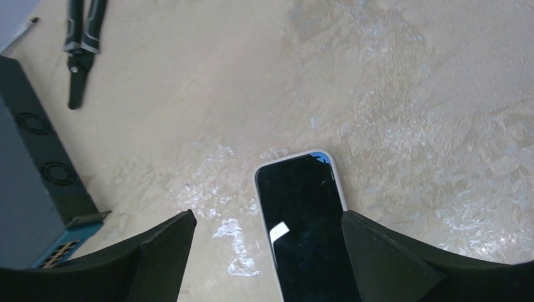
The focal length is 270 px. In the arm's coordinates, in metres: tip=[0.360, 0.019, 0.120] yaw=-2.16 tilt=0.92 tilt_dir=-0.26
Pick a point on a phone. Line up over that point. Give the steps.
Phone: pixel (301, 198)
Going straight down, the gripper lands at: (310, 189)
Gap right in the picture ≈ -0.008 m
Gap up in the picture ≈ -0.009 m
Picture right, in the arm's axes = (cos(yaw), sin(yaw)) = (cos(-2.16), sin(-2.16)) = (-0.556, -0.831)
Picture up, in the arm's axes = (-sin(yaw), cos(yaw)) = (0.831, -0.556)
Move = gap right × picture right + gap up × picture up = -0.008 × (-0.556, -0.831) + (-0.009) × (0.831, -0.556) = (-0.003, 0.012) m
New position = tip + move = (0.360, 0.019) + (-0.003, 0.012) = (0.357, 0.031) m
Length of the move = √((-0.003)² + 0.012²) = 0.012 m
Already lined up (within 0.02 m)? 0.012 < 0.02, so yes
